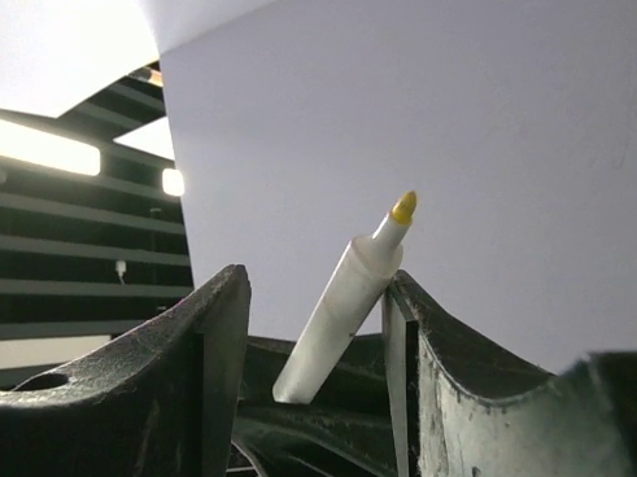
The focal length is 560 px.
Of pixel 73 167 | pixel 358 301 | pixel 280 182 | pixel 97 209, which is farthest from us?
pixel 97 209

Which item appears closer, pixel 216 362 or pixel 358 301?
pixel 216 362

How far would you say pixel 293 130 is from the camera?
90.3cm

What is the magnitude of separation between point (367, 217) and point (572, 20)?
15.02 inches

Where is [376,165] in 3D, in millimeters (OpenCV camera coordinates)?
(87, -110, 830)

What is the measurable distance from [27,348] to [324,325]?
2.201 meters

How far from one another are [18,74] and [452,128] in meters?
0.773

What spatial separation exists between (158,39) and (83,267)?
1537mm

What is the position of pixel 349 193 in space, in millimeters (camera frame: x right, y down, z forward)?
(48, -69, 852)

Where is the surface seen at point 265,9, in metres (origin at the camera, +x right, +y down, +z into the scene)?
(-0.089, -0.385, 0.929)

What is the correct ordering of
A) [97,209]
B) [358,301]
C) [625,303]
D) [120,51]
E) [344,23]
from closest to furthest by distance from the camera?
[358,301] < [625,303] < [344,23] < [120,51] < [97,209]

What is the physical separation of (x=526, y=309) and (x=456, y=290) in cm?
9.5

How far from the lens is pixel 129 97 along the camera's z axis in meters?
2.577

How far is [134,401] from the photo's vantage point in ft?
0.225

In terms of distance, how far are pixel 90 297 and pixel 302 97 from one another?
5.636 feet

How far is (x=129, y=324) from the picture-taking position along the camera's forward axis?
2442mm

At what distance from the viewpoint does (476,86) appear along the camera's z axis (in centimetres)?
75.5

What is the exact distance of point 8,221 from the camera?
2.027m

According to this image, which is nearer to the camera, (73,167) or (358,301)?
(358,301)

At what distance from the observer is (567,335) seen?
697mm

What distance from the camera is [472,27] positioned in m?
0.758

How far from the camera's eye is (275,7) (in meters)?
0.919

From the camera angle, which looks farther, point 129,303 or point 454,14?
point 129,303
